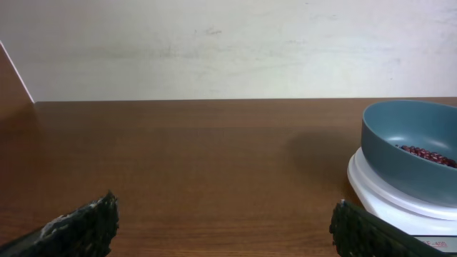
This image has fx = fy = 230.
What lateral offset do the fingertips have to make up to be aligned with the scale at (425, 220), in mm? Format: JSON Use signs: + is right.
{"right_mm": 222}

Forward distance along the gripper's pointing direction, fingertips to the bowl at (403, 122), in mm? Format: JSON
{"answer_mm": 243}

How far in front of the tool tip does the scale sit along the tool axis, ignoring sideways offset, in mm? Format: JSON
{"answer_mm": 116}

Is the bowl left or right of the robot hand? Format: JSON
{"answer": "right"}

